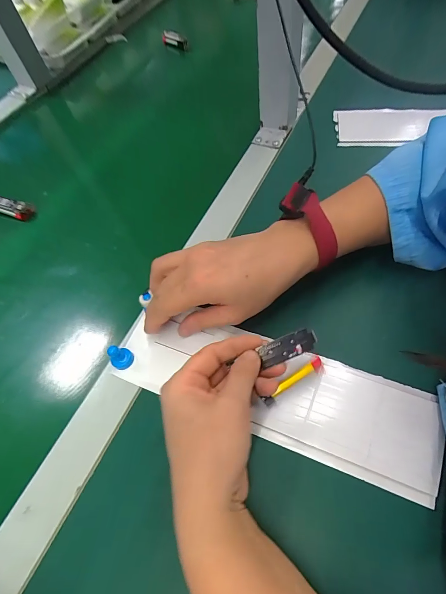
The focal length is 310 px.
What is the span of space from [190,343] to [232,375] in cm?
8.7

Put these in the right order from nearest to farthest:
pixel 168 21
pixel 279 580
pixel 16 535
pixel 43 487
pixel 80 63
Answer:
pixel 279 580
pixel 16 535
pixel 43 487
pixel 80 63
pixel 168 21

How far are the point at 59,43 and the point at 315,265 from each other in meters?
0.724

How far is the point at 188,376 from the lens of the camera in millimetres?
204

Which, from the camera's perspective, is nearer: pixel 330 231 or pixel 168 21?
pixel 330 231

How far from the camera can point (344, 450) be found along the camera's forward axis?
0.208 m

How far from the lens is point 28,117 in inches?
32.52

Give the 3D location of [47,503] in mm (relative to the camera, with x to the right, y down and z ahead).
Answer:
(-131, 157, 232)

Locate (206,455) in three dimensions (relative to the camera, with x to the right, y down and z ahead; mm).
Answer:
(-8, 87, 162)

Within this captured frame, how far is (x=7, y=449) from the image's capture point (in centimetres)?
55.1

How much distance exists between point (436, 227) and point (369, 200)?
6.3 cm

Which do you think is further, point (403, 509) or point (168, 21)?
point (168, 21)

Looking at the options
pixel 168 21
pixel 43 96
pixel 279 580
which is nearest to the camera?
pixel 279 580

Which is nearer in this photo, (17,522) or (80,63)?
(17,522)

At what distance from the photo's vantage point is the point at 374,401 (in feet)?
0.728

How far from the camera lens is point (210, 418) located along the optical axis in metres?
0.171

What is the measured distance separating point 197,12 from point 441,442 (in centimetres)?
105.4

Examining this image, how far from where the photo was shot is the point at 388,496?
0.628 ft

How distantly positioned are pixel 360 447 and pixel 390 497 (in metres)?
0.037

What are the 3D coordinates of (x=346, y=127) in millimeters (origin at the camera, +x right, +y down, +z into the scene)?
(181, -240, 450)

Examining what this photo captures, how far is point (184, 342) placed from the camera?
27.9 cm

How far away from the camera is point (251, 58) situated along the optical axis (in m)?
0.981

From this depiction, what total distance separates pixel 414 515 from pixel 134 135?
589 mm
